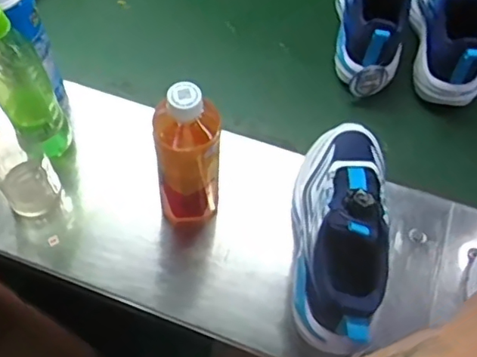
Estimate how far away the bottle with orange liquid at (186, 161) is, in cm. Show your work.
Edge pixels: (186, 81), (186, 224)
True span ≈ 14.0 cm
Span in the image = 224 − 81 = 143 px
Focal length ≈ 550 px
Distance = focal length × true span ÷ span in the image = 550 × 14.0 ÷ 143 = 53.8 cm
